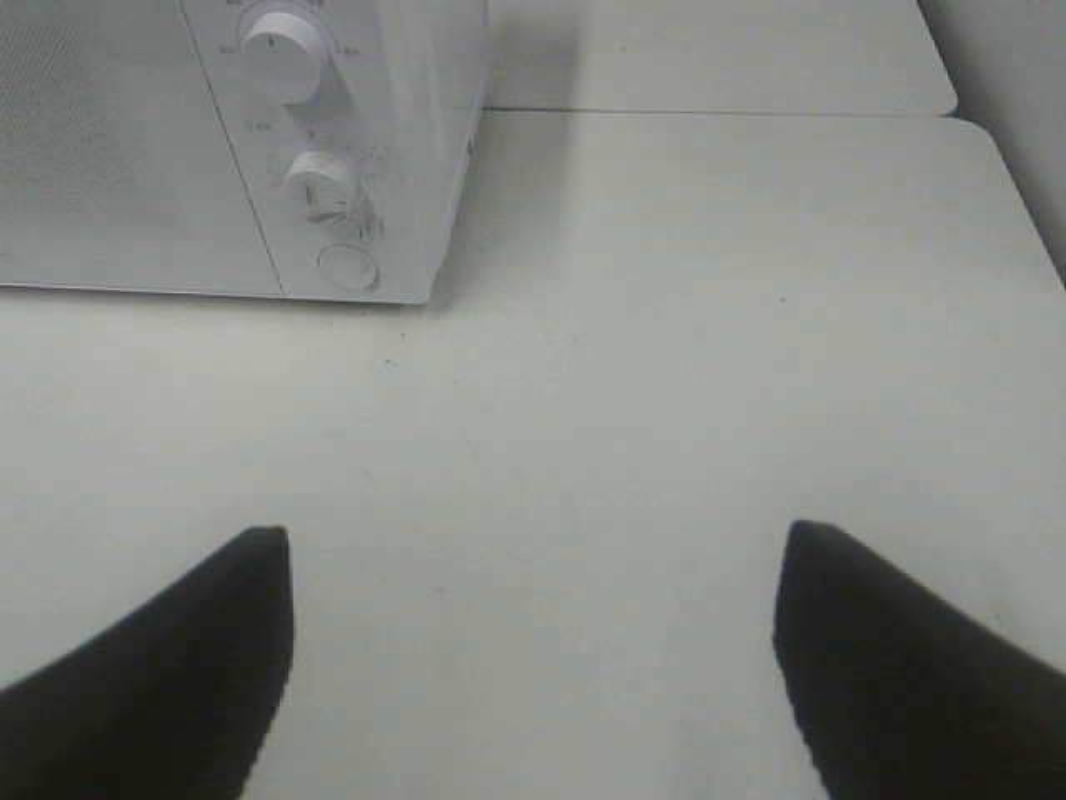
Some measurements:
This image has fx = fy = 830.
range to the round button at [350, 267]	49.7 cm
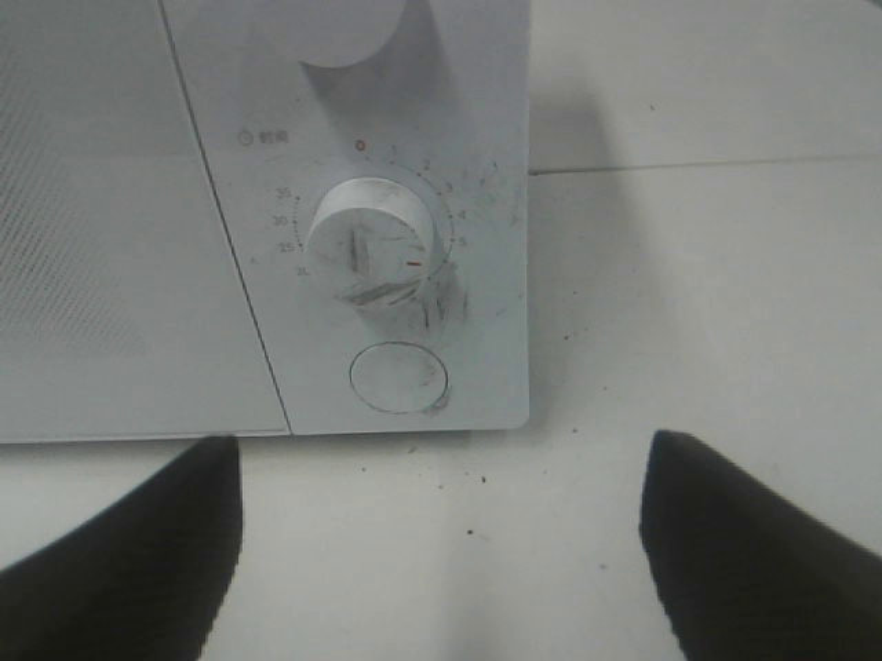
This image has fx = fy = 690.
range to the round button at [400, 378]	24.8 cm
